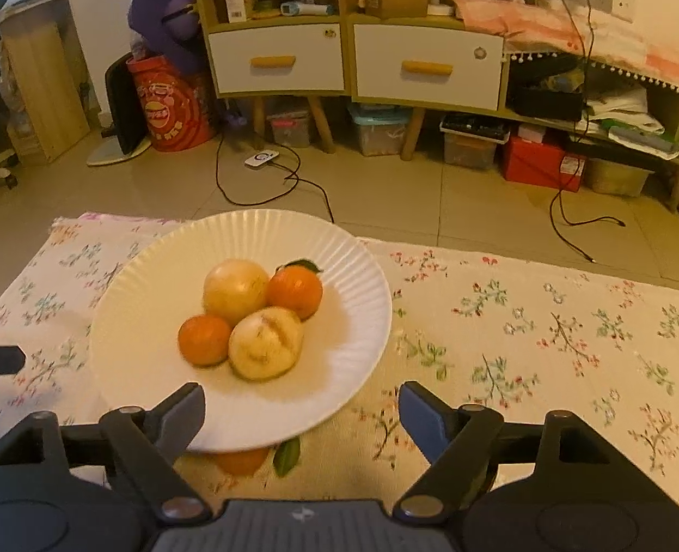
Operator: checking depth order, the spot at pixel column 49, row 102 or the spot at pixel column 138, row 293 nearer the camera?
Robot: the spot at pixel column 138, row 293
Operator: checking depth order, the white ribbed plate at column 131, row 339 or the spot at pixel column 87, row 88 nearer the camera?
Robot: the white ribbed plate at column 131, row 339
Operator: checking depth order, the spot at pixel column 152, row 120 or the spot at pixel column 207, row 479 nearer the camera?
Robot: the spot at pixel column 207, row 479
